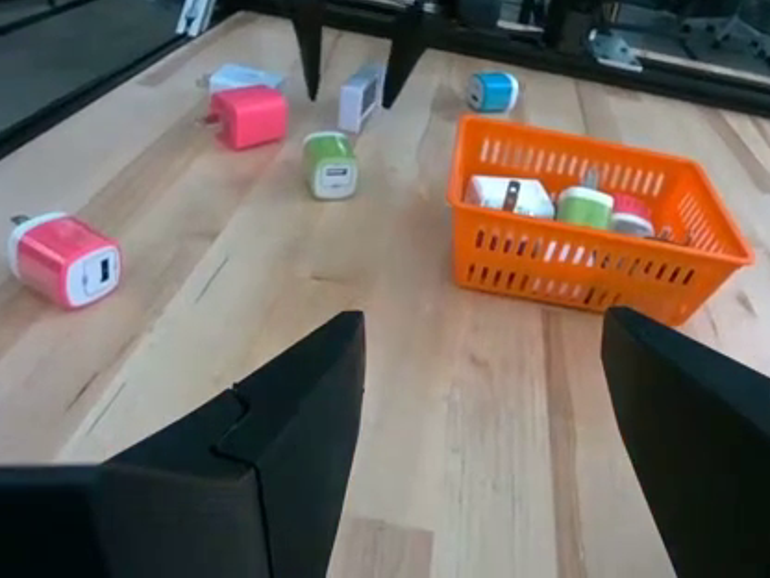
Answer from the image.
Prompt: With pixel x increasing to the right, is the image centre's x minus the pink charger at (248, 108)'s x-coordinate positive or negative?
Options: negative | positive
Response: positive

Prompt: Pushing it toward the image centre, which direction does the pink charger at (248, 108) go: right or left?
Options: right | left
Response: right

